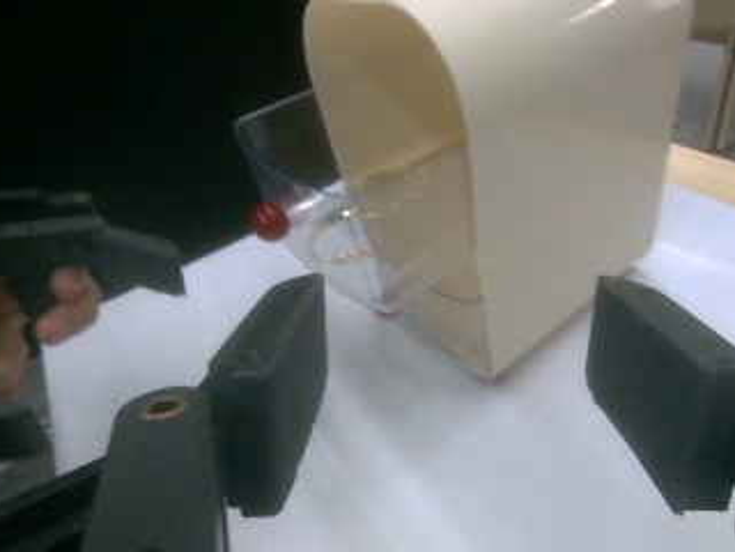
Pixel (573, 74) is how far from pixel (76, 244)?
a. 44cm b. 23cm c. 12cm

b.

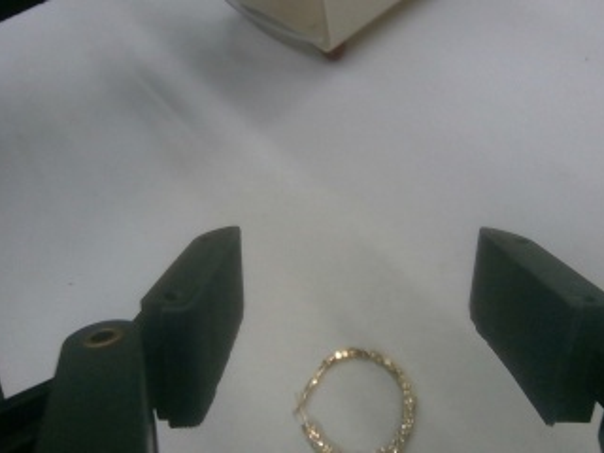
Pixel (593, 295) is how far from pixel (552, 167)?
a. 7cm b. 16cm

b.

